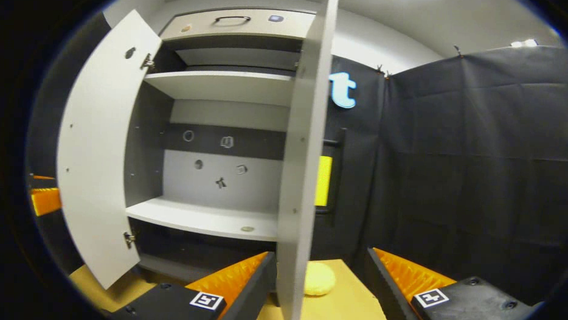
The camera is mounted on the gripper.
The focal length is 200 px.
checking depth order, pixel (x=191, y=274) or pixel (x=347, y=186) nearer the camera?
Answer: pixel (x=191, y=274)
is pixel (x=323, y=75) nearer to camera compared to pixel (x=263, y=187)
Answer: yes
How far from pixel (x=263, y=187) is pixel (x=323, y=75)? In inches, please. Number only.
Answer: 21.8
